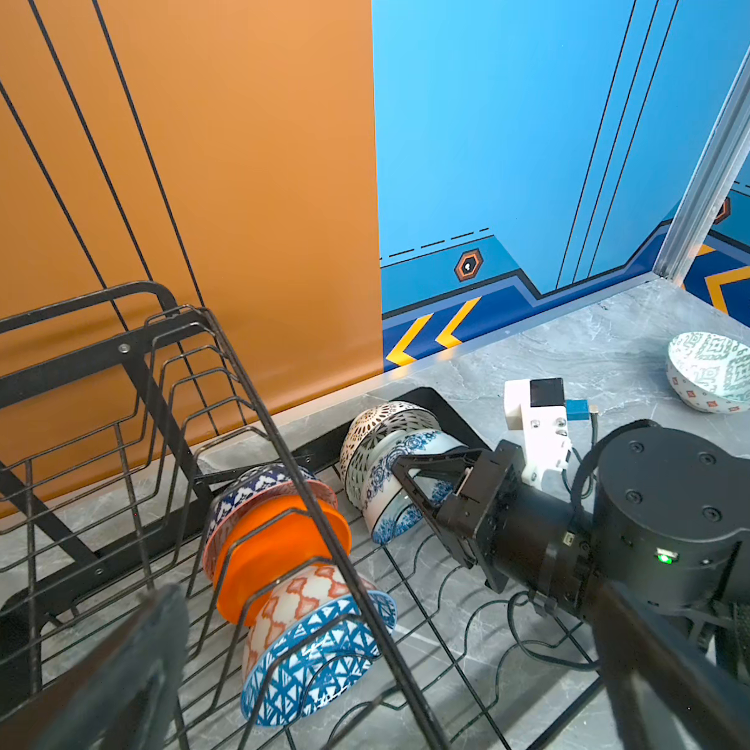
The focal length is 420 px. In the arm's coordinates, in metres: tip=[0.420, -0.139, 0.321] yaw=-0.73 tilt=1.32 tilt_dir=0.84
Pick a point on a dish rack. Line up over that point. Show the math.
Dish rack: pixel (119, 348)
Spot straight below the gripper: (391, 690)
Error right in the image ≈ -0.167 m
Error up in the image ≈ 0.167 m
Image right, in the arm's axes = (cos(yaw), sin(yaw)) = (cos(-0.73), sin(-0.73)) = (0.745, -0.667)
Image up, in the arm's axes = (-sin(yaw), cos(yaw)) = (0.667, 0.745)
Move = error right × image right + error up × image up = -0.167 × (0.745, -0.667) + 0.167 × (0.667, 0.745) = (-0.013, 0.236) m
New position = tip + move = (0.420, -0.139) + (-0.013, 0.236) = (0.407, 0.097) m
Distance to move = √((-0.013)² + 0.236²) = 0.236 m
Lined up already (within 0.02 m)? 0.236 ≥ 0.02, so no
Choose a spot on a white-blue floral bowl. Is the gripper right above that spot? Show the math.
White-blue floral bowl: pixel (384, 504)
Spot straight below the gripper: (391, 690)
Error right in the image ≈ -0.005 m
Error up in the image ≈ 0.153 m
Image right, in the arm's axes = (cos(yaw), sin(yaw)) = (cos(-0.73), sin(-0.73)) = (0.745, -0.667)
Image up, in the arm's axes = (-sin(yaw), cos(yaw)) = (0.667, 0.745)
Move = error right × image right + error up × image up = -0.005 × (0.745, -0.667) + 0.153 × (0.667, 0.745) = (0.098, 0.117) m
New position = tip + move = (0.420, -0.139) + (0.098, 0.117) = (0.518, -0.022) m
Distance to move = √(0.098² + 0.117²) = 0.153 m
Lined up (within 0.02 m)? 0.153 ≥ 0.02, so no
